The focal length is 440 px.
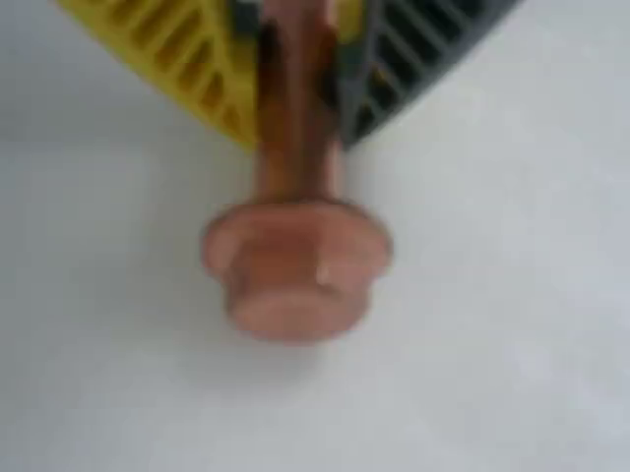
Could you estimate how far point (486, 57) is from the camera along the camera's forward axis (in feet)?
0.453

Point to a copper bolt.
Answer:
[295, 265]
